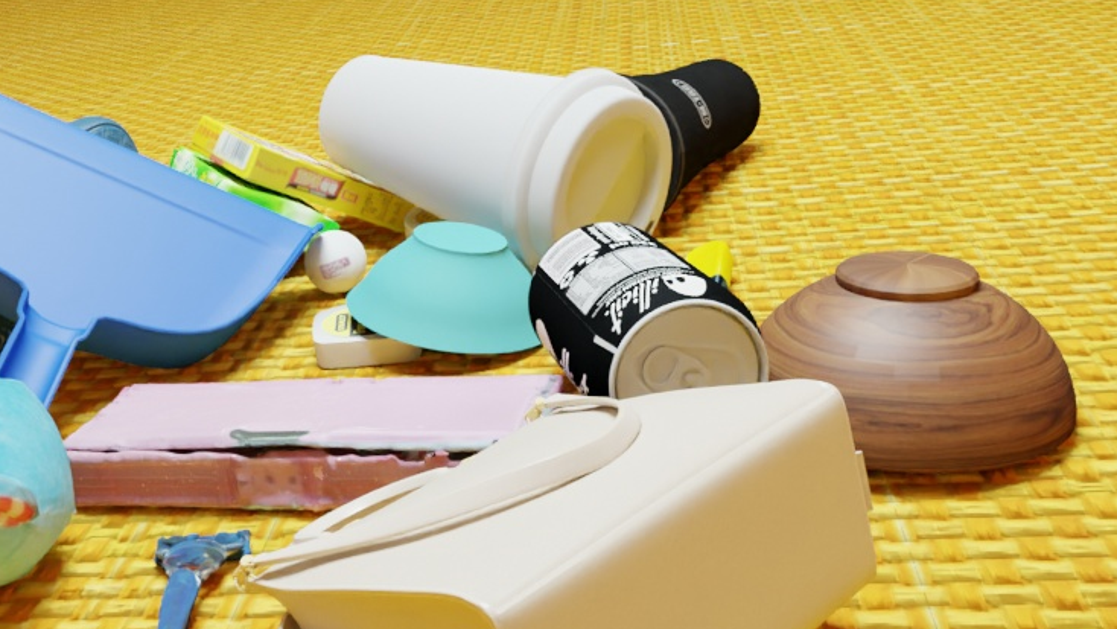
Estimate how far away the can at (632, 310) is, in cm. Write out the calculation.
Edges: (529, 313), (751, 313)
Actual span across the line of sight ≈ 10.5 cm
Span in pixels = 751 − 529 = 222 px
Focal length ≈ 1400 px
Distance from the camera = focal length × actual span / span in pixels = 1400 × 10.5 / 222 = 66.2 cm
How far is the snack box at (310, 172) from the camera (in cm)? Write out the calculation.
Edges: (198, 121), (434, 219)
Actual span across the line of sight ≈ 17.8 cm
Span in pixels = √((434 − 198)² + (219 − 121)²) = 256 px
Distance from the camera = focal length × actual span / span in pixels = 1400 × 17.8 / 256 = 97.3 cm
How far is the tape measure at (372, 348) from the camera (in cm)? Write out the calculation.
Edges: (316, 359), (422, 350)
Actual span across the line of sight ≈ 6.2 cm
Span in pixels = √((422 − 316)² + (359 − 350)²) = 106 px
Distance from the camera = focal length × actual span / span in pixels = 1400 × 6.2 / 106 = 81.9 cm
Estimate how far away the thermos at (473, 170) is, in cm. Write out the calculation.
Edges: (322, 145), (672, 163)
Actual span across the line of sight ≈ 22.5 cm
Span in pixels = √((672 − 322)² + (163 − 145)²) = 350 px
Distance from the camera = focal length × actual span / span in pixels = 1400 × 22.5 / 350 = 90.0 cm
